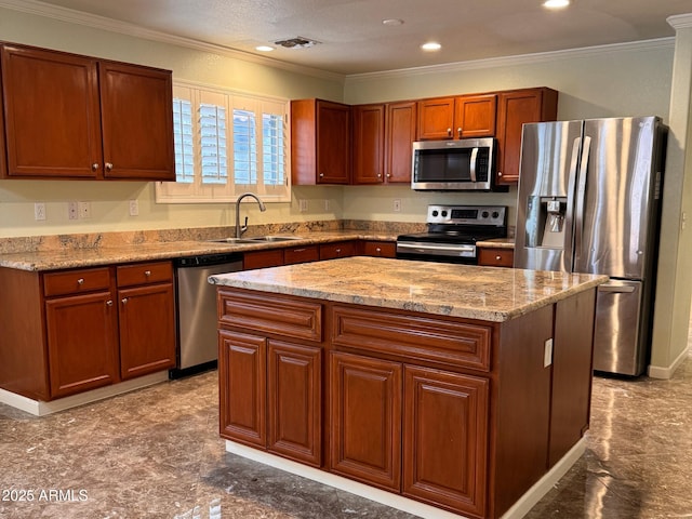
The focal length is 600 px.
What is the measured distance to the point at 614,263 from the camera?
4121 millimetres

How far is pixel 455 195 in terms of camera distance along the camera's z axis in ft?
18.6

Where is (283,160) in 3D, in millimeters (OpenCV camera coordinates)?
(-595, -946, 5719)

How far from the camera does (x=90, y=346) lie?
357 cm

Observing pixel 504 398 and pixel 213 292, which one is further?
pixel 213 292

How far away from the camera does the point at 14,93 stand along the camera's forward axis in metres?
3.41

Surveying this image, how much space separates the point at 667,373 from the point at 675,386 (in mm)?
189

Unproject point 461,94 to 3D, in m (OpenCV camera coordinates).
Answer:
(1.04, -1.50, 5.42)

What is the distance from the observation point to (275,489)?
260 cm

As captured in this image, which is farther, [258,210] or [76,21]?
[258,210]

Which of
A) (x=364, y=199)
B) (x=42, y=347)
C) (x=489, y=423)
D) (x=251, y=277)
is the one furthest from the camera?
(x=364, y=199)

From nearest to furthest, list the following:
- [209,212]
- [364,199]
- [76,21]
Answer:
[76,21] → [209,212] → [364,199]

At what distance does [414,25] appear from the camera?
417cm

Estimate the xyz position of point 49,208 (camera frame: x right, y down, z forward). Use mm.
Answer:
(-1950, -337, 3928)

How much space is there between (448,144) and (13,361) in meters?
3.69

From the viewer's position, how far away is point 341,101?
6.32 m

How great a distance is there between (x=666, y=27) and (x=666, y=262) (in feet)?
5.40

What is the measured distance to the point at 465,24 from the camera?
13.6 feet

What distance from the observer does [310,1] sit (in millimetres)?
3652

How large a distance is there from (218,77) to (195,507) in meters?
3.61

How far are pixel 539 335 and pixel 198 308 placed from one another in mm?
2543

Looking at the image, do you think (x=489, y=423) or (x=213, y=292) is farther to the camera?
(x=213, y=292)

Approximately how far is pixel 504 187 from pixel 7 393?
411 cm
